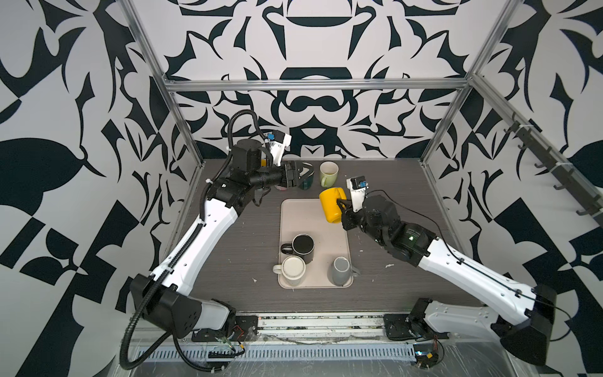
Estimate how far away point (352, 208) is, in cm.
63.6
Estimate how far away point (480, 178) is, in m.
0.898
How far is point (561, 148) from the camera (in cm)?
62.0
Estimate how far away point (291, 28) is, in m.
0.814
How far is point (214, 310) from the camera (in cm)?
58.6
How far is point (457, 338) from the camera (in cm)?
73.1
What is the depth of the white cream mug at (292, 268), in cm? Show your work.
Actual size: about 9.0 cm
Opposite edges: (284, 278), (301, 257)
Size in the image = sqrt((301 - 284)^2 + (278 - 257)^2) = 27 px
Focal length: about 240 px
Depth = focal length * actual size / size in the image = 240 * 9.0 / 27 = 80.0 cm
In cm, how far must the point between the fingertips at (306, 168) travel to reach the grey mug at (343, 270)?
35.9
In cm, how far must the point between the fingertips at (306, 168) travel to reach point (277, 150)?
11.0
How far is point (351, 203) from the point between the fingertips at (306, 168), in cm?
16.3
